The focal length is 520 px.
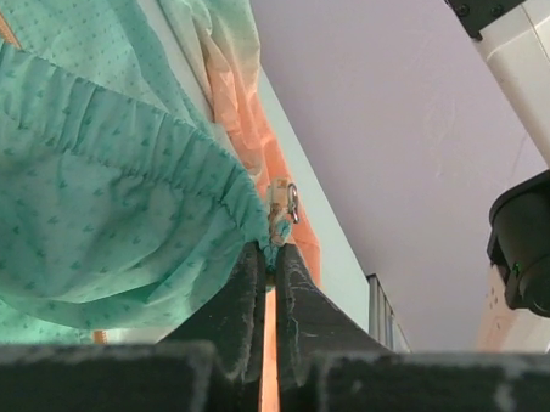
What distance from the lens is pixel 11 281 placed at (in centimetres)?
18.3

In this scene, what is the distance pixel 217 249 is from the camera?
0.569ft

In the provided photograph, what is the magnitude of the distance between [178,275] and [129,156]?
0.144 feet

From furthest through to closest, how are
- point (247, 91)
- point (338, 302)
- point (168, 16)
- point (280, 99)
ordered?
point (280, 99) → point (338, 302) → point (247, 91) → point (168, 16)

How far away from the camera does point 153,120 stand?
173mm

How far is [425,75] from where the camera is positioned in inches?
28.93

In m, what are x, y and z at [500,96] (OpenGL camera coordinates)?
(0.320, 0.155, -0.731)

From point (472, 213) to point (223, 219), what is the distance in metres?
0.717

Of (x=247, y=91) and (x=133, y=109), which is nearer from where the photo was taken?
(x=133, y=109)

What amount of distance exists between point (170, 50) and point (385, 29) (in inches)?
14.63

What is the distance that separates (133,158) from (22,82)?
0.152ft

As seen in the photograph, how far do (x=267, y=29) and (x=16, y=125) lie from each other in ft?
2.004

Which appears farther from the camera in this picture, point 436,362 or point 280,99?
point 280,99

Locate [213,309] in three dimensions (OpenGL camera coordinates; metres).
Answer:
(-0.011, -0.019, -0.096)

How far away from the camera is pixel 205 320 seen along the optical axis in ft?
0.298

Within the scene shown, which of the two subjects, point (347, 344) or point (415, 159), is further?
point (415, 159)

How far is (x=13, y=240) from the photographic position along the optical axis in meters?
0.180

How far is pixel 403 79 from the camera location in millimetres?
741

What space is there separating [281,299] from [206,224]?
0.077 m

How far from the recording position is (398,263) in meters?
0.868

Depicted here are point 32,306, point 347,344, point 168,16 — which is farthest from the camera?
point 168,16

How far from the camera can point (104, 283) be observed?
18.2 cm

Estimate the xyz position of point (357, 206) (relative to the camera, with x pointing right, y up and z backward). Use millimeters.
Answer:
(131, 0, -833)
